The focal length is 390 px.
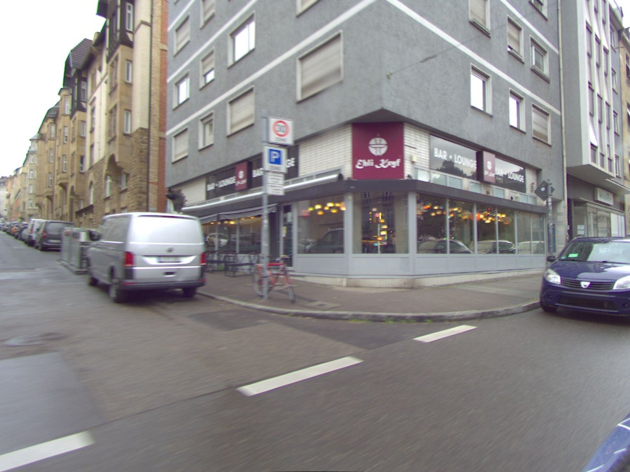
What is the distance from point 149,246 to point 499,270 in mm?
10968

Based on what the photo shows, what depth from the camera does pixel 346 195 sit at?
10350 millimetres

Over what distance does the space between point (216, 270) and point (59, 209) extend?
150 feet

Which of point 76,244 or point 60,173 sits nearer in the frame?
point 76,244

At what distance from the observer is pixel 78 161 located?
4077 cm

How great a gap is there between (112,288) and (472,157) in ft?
36.4

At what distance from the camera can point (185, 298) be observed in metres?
9.28

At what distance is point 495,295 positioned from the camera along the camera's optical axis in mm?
8823

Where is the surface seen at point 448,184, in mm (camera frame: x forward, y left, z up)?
(11812, -4059, 1513)

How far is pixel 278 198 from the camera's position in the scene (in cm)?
1237

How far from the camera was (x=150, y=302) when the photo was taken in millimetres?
8560

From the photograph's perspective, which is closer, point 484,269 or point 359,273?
point 359,273

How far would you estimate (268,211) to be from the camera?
12.7m

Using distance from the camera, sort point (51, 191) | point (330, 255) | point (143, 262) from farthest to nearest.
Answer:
point (51, 191) > point (330, 255) > point (143, 262)

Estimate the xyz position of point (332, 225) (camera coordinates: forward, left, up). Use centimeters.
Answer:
(1283, -60, 34)

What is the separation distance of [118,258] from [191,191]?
431 inches

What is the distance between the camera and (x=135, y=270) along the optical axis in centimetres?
808

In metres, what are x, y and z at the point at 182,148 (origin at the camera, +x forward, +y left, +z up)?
(19.44, 6.57, 4.21)

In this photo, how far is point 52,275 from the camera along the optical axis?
39.9 feet

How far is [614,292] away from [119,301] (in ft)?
31.7

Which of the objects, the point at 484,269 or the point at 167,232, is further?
the point at 484,269

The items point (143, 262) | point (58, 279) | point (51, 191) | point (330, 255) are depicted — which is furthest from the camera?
point (51, 191)

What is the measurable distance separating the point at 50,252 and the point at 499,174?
22.7 meters
